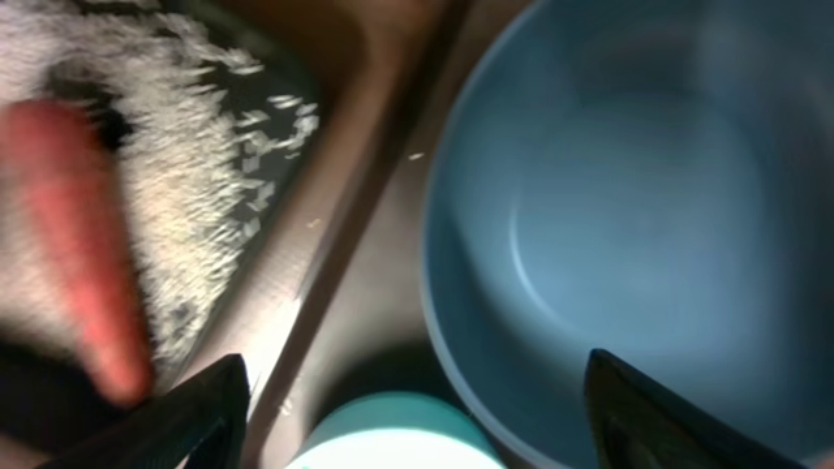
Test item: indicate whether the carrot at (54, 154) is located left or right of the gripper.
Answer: left
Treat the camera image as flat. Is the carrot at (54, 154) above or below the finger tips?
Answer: above
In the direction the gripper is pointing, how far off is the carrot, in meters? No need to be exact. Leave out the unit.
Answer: 0.08
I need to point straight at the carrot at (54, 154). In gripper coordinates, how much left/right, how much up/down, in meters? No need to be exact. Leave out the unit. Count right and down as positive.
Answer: [-0.13, -0.03]
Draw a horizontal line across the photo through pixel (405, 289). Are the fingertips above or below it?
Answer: below
